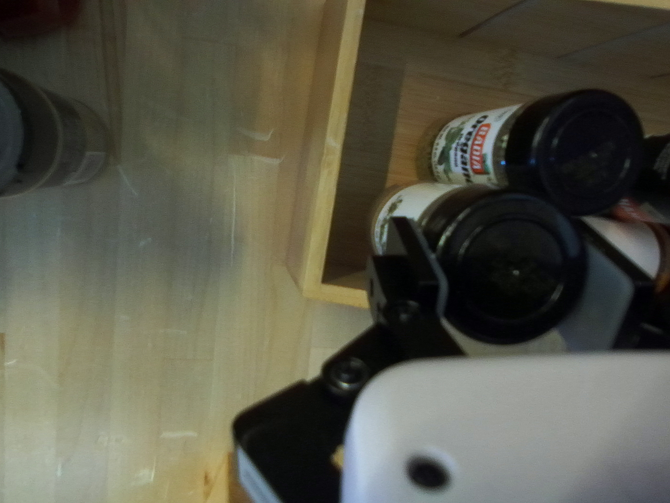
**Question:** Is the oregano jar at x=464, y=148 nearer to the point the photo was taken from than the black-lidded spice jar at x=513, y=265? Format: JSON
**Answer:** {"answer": false}

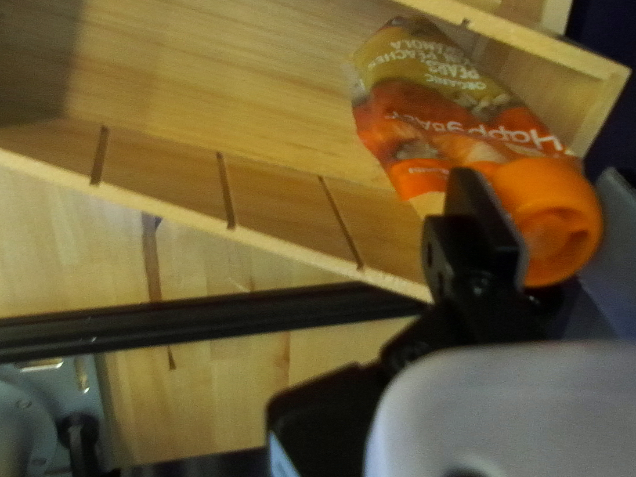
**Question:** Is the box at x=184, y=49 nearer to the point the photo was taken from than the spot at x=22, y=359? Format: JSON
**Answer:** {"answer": true}

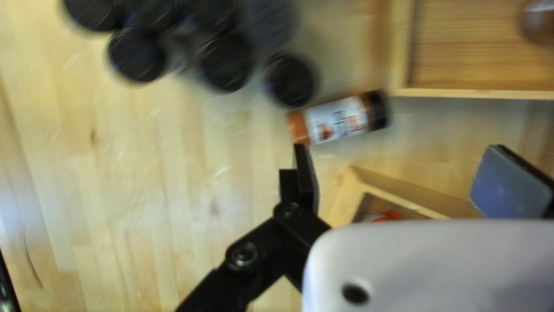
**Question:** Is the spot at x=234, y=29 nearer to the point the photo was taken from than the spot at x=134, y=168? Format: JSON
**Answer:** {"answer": true}

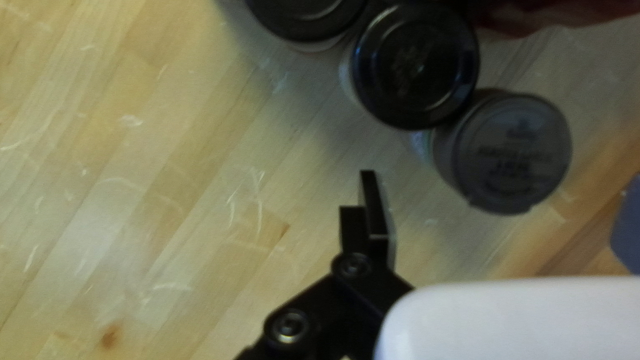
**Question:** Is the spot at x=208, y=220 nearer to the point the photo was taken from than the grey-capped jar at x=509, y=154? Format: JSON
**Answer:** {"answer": false}

